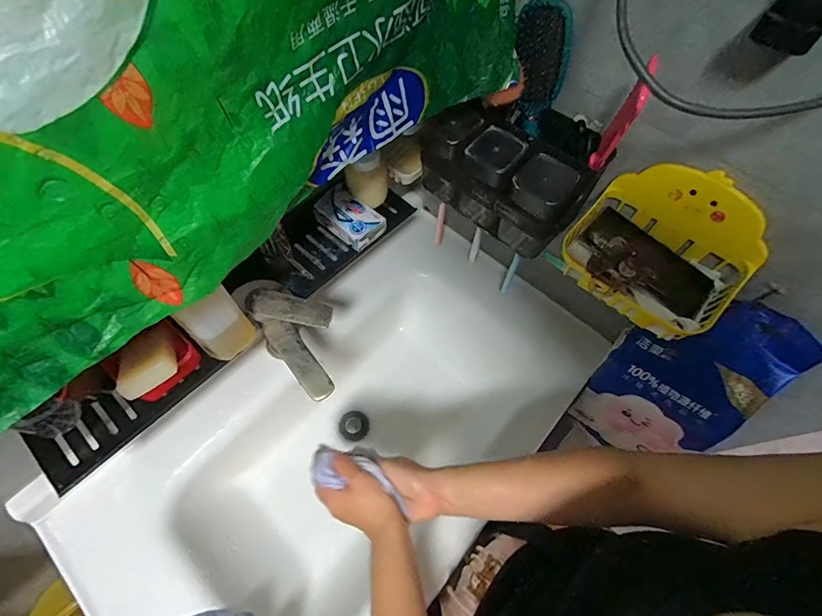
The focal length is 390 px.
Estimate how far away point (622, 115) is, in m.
0.40
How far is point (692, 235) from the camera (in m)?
0.41
